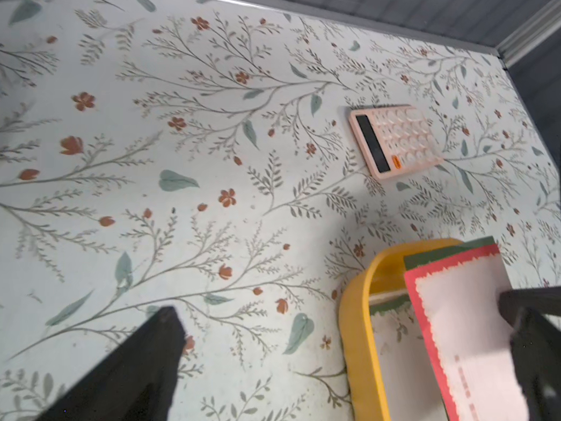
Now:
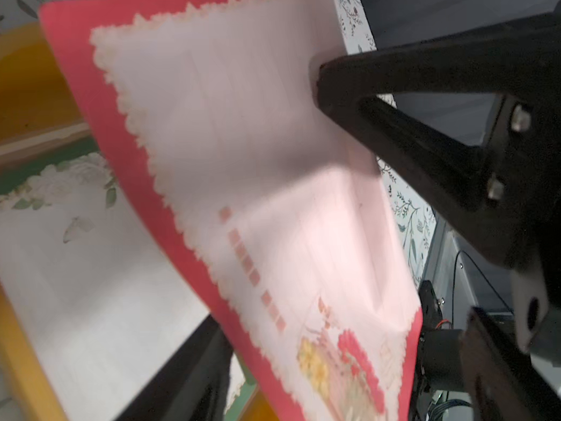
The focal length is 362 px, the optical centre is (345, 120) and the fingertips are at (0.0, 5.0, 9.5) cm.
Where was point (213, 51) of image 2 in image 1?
[452, 286]
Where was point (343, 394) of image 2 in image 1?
out of view
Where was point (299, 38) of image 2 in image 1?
[489, 280]
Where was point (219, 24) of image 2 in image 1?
[455, 274]
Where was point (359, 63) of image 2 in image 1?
[516, 294]
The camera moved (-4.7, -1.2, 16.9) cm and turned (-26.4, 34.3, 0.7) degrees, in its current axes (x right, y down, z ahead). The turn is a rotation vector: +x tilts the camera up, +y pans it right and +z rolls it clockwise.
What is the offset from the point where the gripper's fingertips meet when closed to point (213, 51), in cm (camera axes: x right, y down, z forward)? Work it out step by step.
Same point in image 1: (452, 286)
Lens distortion: small, but non-square pixels can throw off triangulation
Estimated depth ~ 9.0 cm
Right of the camera = (x - centre x) * depth / focal length = (213 - 345) * 9.0 / 362 = -3.3 cm
Down from the camera = (y - centre y) * depth / focal length = (51 - 120) * 9.0 / 362 = -1.7 cm
Offset = (right, down, depth) - fingertips = (-3.3, -1.7, 9.0) - (0.0, 5.0, 9.5) = (-3.3, -6.7, -0.5) cm
Between the fingers? no
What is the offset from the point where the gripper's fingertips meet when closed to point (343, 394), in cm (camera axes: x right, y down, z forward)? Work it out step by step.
Same point in image 1: out of view, so can't triangulate
Estimated depth ~ 11.8 cm
Right of the camera ~ -0.1 cm
Down from the camera ~ 8.4 cm
Offset = (right, down, depth) - fingertips = (-0.1, 8.4, 11.8) - (0.0, 5.0, 9.5) = (-0.1, 3.4, 2.3) cm
Between the fingers? no
